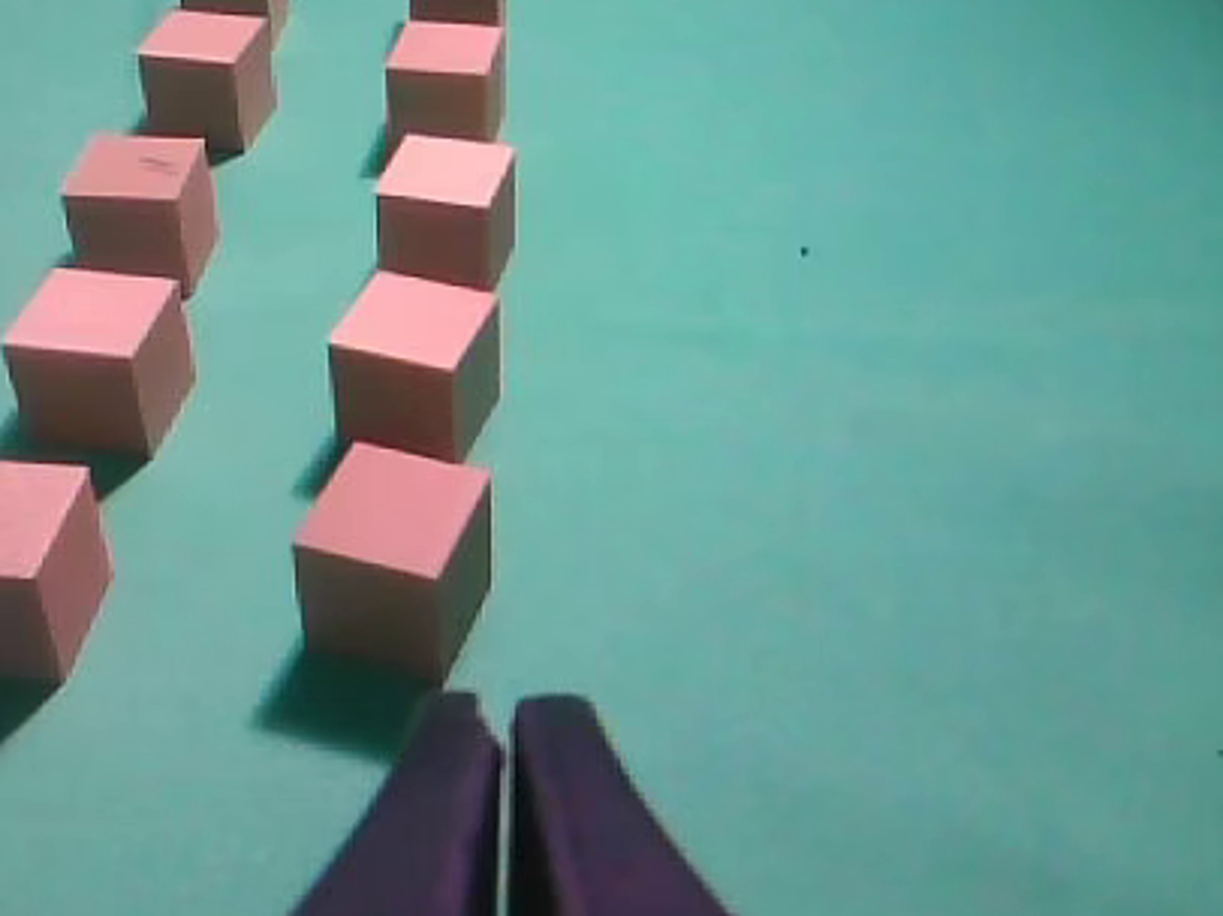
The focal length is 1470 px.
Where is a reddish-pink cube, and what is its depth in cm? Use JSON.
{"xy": [143, 215], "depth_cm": 36.7}
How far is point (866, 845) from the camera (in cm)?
24.8
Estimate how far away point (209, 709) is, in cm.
26.8
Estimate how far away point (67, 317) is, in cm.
32.3
